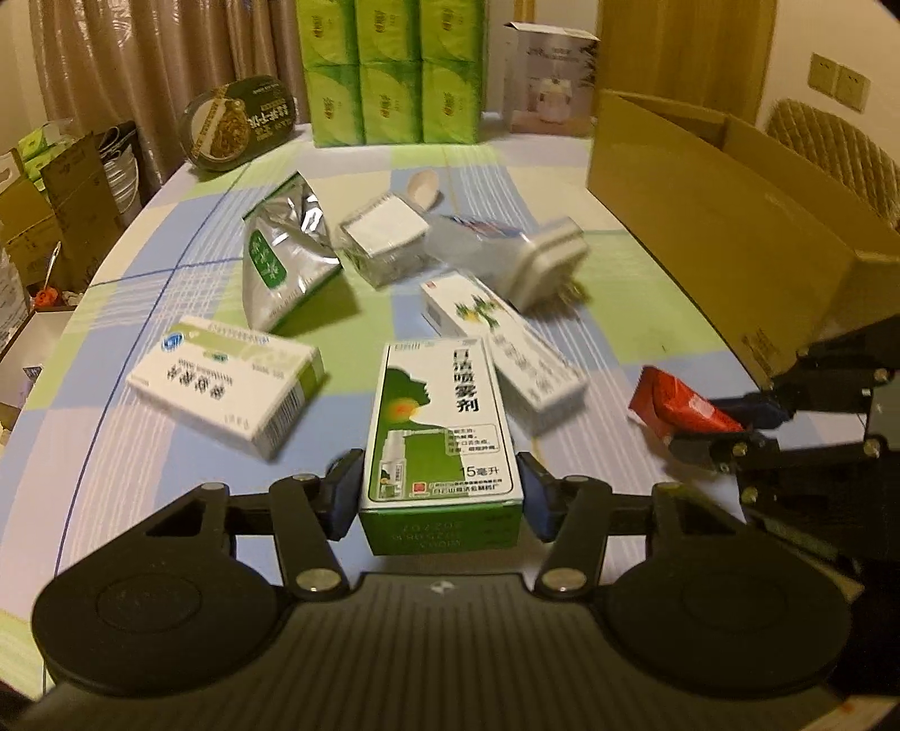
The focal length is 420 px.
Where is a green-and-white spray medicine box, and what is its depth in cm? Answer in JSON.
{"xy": [442, 488], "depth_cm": 12.5}
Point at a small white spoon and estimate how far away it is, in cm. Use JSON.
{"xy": [423, 189], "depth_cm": 41.9}
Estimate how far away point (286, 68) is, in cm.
111.9
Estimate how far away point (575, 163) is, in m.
0.518
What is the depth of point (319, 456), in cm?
21.8
